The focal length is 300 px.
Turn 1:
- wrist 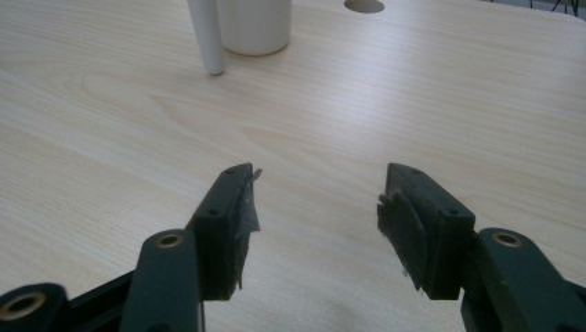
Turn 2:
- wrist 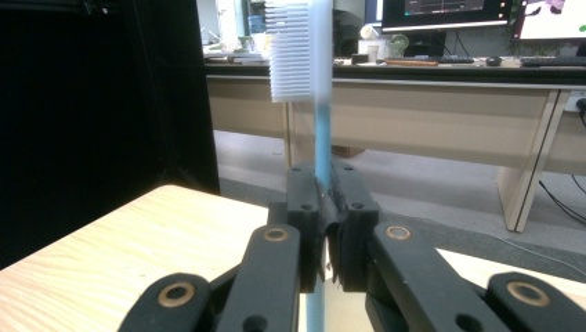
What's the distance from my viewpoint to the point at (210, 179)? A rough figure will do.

151 cm

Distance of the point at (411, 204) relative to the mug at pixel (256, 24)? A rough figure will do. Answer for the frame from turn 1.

22 cm

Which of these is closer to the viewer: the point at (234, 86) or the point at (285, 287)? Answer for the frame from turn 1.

The point at (285, 287)

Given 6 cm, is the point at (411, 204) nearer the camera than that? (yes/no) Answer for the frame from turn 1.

No

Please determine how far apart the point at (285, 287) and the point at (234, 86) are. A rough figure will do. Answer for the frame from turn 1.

17 cm

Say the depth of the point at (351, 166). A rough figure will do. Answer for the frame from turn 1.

19 cm

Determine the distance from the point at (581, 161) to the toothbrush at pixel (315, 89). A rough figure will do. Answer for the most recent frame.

158 cm

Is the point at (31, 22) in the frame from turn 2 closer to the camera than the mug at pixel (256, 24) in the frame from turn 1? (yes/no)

No

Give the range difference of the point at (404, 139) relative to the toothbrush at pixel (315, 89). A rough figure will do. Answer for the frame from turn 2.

139 cm

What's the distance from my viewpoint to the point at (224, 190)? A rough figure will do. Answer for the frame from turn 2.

195 cm

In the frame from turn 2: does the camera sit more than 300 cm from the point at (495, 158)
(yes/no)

No

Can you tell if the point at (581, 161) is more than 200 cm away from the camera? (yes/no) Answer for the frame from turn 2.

No

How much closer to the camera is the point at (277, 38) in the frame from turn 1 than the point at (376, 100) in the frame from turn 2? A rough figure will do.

119 cm

